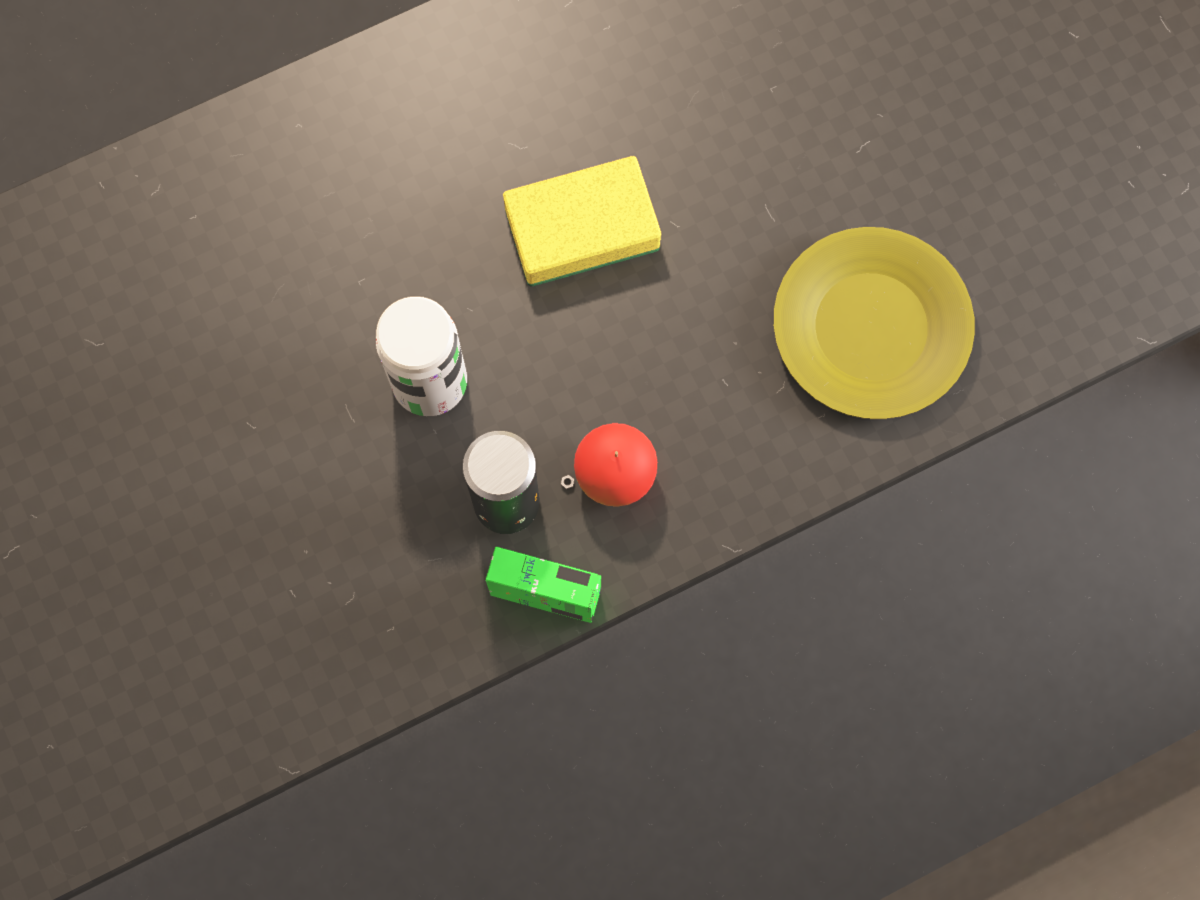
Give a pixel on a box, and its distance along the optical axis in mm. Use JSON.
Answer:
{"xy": [543, 584], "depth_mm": 1323}

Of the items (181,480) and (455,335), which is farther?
(181,480)

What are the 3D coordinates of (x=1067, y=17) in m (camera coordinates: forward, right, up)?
(1.521, 0.406, 0.375)

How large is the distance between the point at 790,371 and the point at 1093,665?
1091 millimetres

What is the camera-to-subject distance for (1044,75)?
1.508 meters

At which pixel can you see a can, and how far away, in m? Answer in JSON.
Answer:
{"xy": [502, 481], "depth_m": 1.281}

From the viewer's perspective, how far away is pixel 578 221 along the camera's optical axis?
1.435 meters

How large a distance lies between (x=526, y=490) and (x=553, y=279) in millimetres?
239

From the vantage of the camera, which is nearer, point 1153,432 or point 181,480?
point 181,480

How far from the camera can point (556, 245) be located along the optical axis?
4.690 ft

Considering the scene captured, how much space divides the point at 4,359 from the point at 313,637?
0.348 m

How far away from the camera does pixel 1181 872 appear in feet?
4.186

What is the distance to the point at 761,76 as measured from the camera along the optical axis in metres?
1.506

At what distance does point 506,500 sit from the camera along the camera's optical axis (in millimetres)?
1283

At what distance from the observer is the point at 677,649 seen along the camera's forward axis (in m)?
2.329

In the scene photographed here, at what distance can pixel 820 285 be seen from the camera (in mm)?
1452

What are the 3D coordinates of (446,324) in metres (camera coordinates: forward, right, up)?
(1.310, -0.115, 0.094)

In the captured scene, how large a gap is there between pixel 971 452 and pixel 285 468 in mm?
1240

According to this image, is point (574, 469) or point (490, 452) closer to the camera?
point (490, 452)
